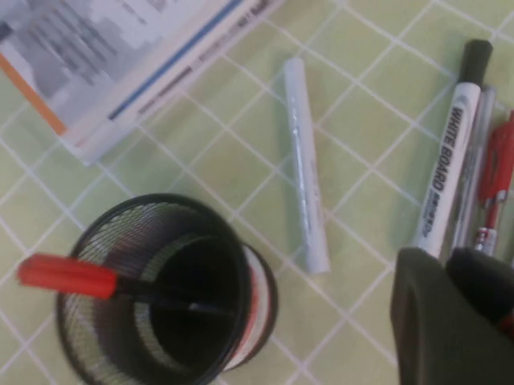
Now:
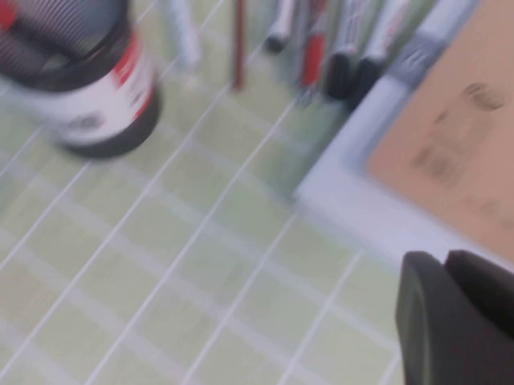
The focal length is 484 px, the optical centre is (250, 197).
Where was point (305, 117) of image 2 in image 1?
hidden
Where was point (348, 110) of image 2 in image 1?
out of view
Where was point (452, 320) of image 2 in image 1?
on the gripper
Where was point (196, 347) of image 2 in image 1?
out of view
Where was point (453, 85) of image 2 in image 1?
out of view
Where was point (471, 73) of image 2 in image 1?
out of view
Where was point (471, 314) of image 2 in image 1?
on the gripper
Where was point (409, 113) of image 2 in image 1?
out of view
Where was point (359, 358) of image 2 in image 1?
out of view
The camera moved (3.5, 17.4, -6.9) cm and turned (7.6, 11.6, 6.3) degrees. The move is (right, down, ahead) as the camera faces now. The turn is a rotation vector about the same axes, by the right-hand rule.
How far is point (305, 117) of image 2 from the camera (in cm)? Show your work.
In image 1: hidden, so can't triangulate
Depth by eye ≈ 34.3 cm
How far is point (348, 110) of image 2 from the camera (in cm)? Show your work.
In image 1: out of view, so can't triangulate
Depth by eye ≈ 34.3 cm
